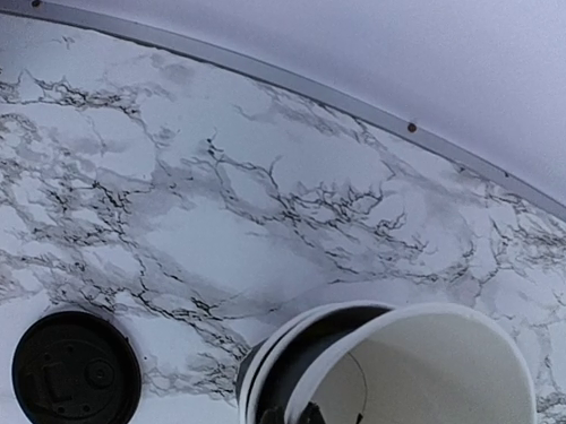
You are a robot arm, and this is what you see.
The actual distance between the surface at (309, 218) and the surface at (371, 232) is close to 53 millimetres.
From the viewpoint of this photo, the surface at (105, 303) is 237 millimetres away.
The surface at (412, 228) and the surface at (357, 121) are 106 millimetres apart.
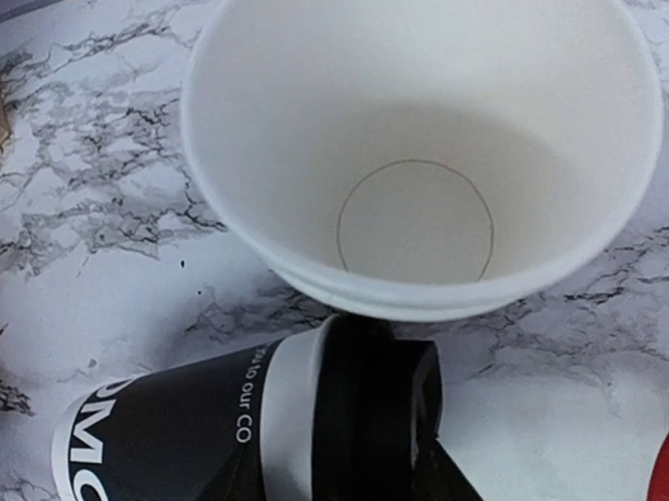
The actual distance between the surface at (578, 486) and the surface at (500, 53) is close to 171 millimetres.
From the viewpoint of this photo, the surface at (225, 198) is 66 millimetres away.
The surface at (566, 353) and the surface at (601, 448) are 46 millimetres apart.
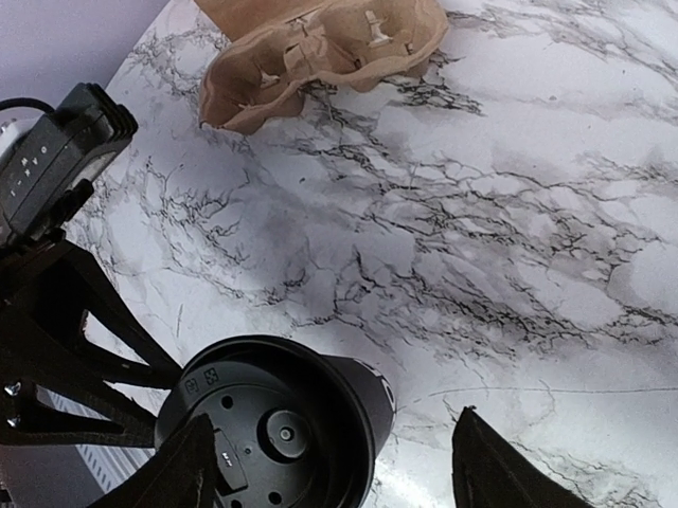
The actual distance between the surface at (340, 82) and the surface at (339, 49) is close to 58 millimetres.
From the viewpoint of this photo, the surface at (373, 194) is 252 millimetres away.
The surface at (373, 194) and the surface at (541, 200) are 115 millimetres apart.
